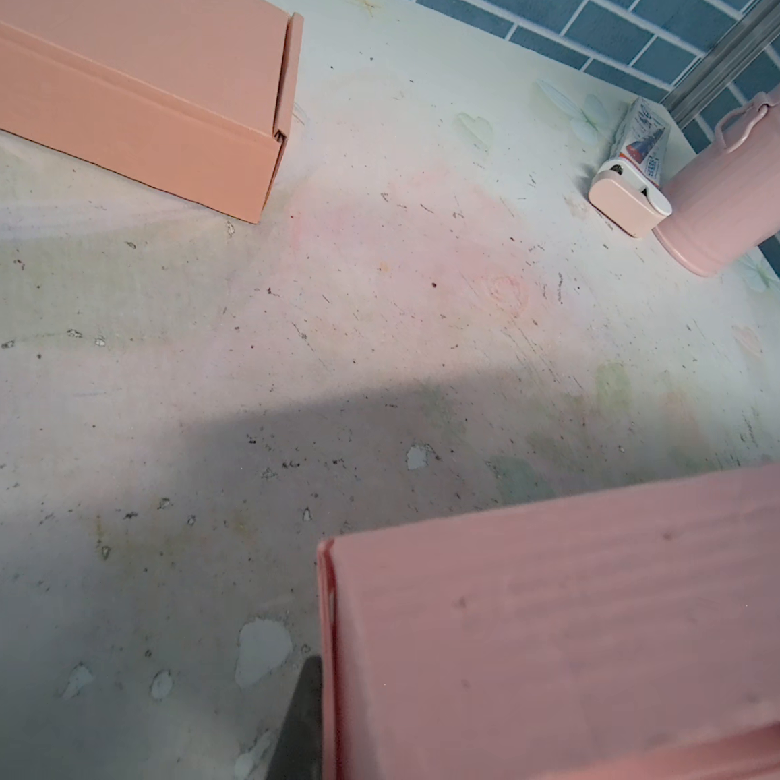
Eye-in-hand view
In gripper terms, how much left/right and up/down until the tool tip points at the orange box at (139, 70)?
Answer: left by 77mm, up by 121mm
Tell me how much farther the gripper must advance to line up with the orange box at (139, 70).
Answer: roughly 162mm
